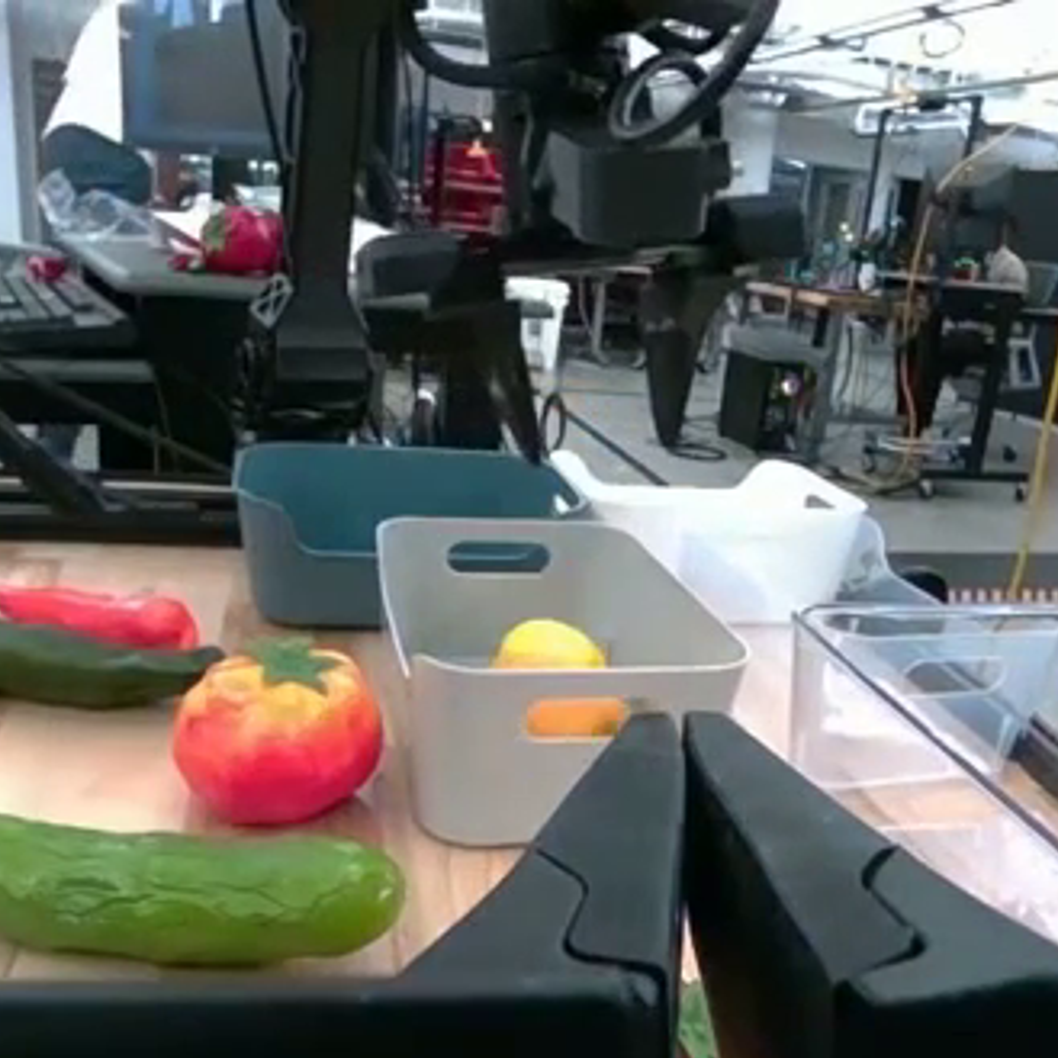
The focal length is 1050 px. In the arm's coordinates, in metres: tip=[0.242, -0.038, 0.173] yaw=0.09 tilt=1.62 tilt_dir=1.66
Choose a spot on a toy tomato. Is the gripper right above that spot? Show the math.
Toy tomato: at (278, 728)
Spot straight below the gripper: below the picture
Error right in the picture ≈ -0.106 m
Error up in the picture ≈ 0.259 m
Picture right, in the arm's axes = (cos(yaw), sin(yaw)) = (cos(0.09), sin(0.09)) = (0.996, 0.090)
Picture up, in the arm's axes = (-sin(yaw), cos(yaw)) = (-0.090, 0.996)
Move = error right × picture right + error up × picture up = -0.106 × (0.996, 0.090) + 0.259 × (-0.090, 0.996) = (-0.129, 0.248) m
New position = tip + move = (0.242, -0.038) + (-0.129, 0.248) = (0.113, 0.210) m
Length of the move = √((-0.129)² + 0.248²) = 0.280 m
Lined up (within 0.02 m)? 0.280 ≥ 0.02, so no
